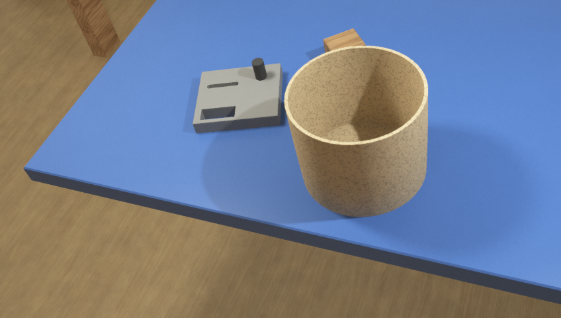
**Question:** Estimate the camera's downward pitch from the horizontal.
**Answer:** 47°

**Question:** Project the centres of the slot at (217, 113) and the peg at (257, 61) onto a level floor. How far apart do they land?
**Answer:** 86 mm

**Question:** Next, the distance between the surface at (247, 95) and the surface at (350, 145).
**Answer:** 276 mm

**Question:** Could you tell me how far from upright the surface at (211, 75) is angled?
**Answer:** 90°

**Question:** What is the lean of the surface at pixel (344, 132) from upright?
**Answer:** 90°

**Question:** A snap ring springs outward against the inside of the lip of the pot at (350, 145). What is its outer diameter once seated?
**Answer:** 148 mm

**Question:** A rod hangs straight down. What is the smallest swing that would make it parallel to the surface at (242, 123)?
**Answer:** 0°

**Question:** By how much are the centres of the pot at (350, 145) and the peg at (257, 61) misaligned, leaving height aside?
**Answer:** 215 mm

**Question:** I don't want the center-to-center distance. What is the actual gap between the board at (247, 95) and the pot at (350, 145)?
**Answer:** 62 mm

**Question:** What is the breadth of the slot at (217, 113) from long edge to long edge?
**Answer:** 21 mm

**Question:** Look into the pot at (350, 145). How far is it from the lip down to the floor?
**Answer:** 121 mm

